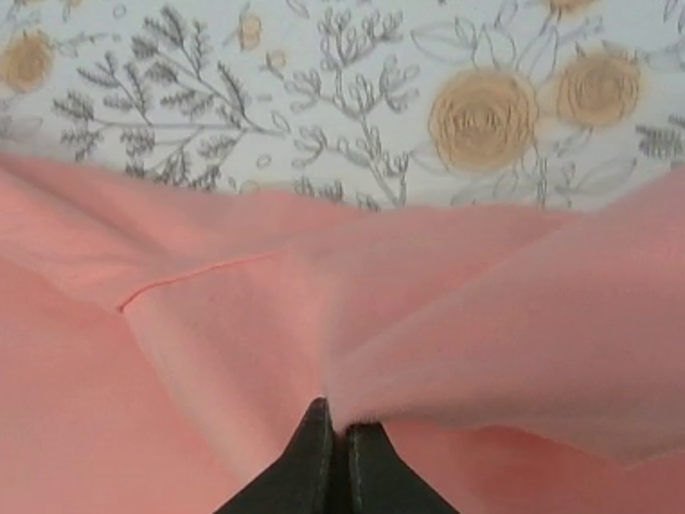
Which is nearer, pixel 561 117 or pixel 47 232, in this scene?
pixel 561 117

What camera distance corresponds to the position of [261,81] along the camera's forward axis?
298 millimetres

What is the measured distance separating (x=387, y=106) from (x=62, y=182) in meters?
0.15

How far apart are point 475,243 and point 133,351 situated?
15.6cm

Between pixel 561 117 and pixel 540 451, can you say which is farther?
pixel 561 117

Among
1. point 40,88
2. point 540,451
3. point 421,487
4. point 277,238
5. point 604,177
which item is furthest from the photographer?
point 40,88

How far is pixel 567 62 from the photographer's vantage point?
25.4 cm

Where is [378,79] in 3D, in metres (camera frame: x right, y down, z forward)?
(0.014, -0.068, 0.279)

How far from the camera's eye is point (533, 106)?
0.26m

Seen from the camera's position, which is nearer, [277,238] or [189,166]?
[277,238]

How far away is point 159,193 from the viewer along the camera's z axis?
302 mm

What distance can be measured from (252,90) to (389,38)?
0.198 ft

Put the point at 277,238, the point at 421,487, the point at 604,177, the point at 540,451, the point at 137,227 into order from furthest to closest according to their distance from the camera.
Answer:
the point at 137,227, the point at 277,238, the point at 604,177, the point at 540,451, the point at 421,487

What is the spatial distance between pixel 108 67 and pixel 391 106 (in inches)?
5.41

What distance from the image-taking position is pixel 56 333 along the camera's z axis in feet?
1.05

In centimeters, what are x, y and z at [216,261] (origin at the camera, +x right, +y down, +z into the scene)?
(-4.8, 0.2, 27.3)

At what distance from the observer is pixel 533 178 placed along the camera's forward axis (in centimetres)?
25.3

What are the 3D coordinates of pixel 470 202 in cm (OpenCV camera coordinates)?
(4.6, -2.0, 26.0)

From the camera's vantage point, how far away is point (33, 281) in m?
0.33

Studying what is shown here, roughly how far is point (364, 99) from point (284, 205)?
0.05 m

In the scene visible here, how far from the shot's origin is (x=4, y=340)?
0.33 metres

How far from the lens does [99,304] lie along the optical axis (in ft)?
0.98

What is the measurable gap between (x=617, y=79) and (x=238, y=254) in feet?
0.49
